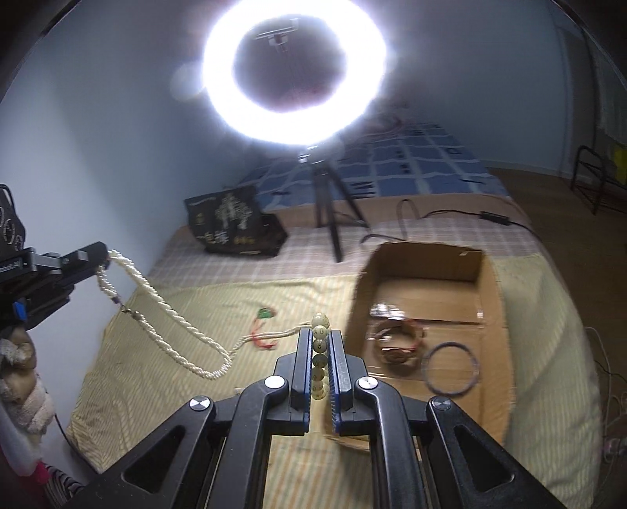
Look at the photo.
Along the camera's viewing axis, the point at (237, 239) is 18.7 in out.
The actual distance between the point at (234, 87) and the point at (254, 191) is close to 7.6 in.
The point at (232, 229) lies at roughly 18.6 in from the camera.
